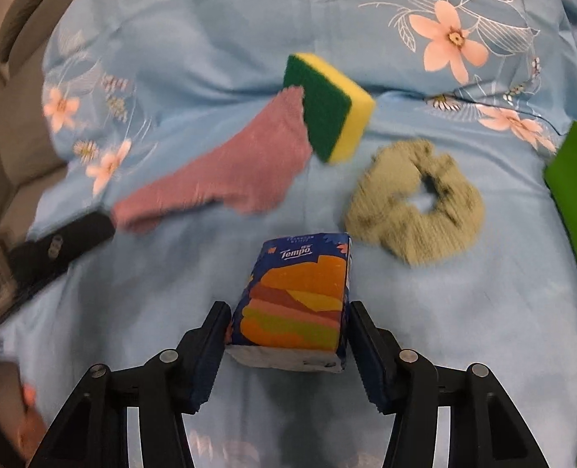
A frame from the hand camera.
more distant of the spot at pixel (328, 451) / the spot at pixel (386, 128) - the spot at pixel (386, 128)
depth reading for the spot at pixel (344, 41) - 21 centimetres
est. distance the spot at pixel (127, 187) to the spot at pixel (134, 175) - 2 centimetres
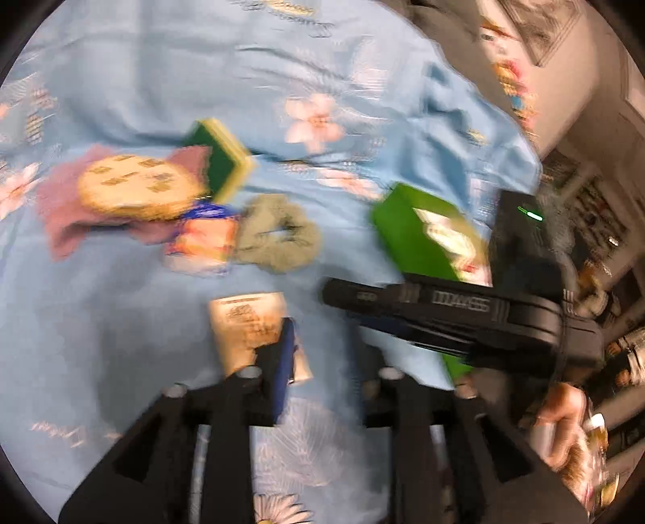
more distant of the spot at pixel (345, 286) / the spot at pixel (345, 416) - the spot at pixel (345, 416)
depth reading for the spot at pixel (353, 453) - 15 centimetres
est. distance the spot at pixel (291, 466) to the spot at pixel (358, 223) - 29 centimetres
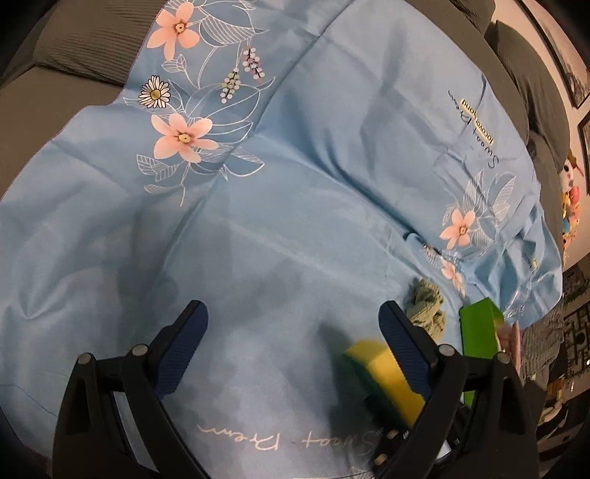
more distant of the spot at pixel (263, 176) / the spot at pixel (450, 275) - the spot at pixel (450, 275)
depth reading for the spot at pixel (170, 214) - 19 centimetres
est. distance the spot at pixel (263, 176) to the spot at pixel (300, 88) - 14 centimetres
